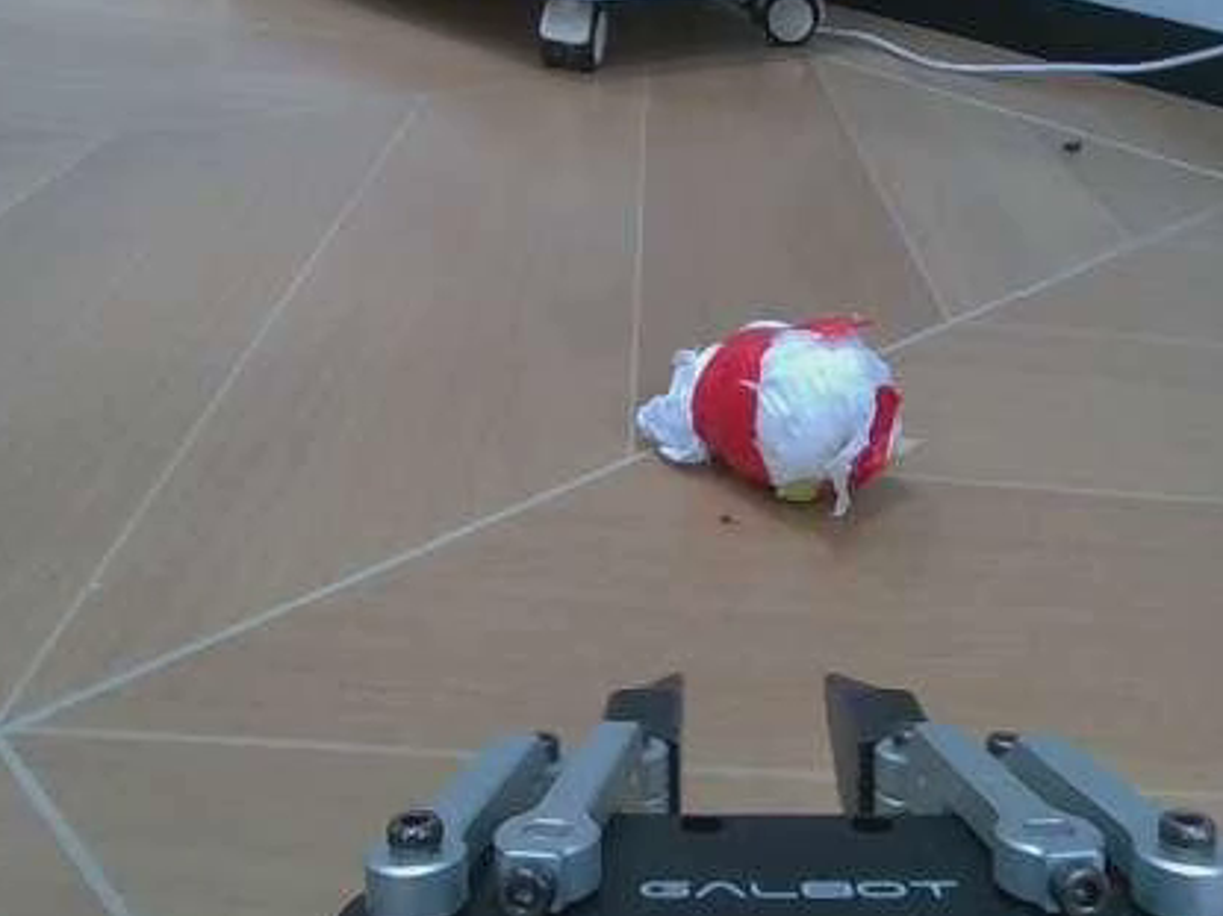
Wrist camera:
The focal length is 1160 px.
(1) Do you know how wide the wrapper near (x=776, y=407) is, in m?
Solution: about 0.054 m
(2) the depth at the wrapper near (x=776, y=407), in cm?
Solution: about 35.0 cm
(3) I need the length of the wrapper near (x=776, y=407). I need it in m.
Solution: about 0.079 m
